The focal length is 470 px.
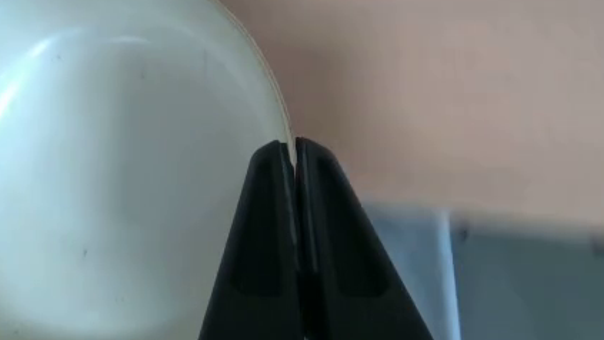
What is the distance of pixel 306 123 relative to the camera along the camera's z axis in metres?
0.235

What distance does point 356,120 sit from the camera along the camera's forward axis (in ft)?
0.765

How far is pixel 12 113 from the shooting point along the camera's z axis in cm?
17.2

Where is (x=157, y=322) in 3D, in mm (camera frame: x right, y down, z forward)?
(-52, 55, 165)

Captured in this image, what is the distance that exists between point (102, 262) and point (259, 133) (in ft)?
0.249

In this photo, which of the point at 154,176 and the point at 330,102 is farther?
the point at 330,102

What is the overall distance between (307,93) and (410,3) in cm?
6.6

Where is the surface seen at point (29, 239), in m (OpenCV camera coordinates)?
(-0.104, 0.027, 0.170)

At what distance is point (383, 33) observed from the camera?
0.235 m

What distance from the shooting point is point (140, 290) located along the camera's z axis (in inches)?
6.54

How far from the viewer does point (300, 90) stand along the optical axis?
9.32 inches

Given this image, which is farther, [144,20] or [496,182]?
[496,182]

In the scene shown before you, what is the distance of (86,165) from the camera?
16.9cm

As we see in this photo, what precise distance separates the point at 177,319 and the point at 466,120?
156 millimetres

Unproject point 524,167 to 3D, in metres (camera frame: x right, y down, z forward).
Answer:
(0.101, -0.001, 0.223)

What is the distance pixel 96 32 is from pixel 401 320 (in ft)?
0.481

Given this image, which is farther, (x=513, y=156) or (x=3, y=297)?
(x=513, y=156)

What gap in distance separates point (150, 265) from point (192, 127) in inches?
2.04

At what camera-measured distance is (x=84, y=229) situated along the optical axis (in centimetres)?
16.8

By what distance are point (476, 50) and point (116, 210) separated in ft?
0.582

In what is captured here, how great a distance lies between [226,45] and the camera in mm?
153
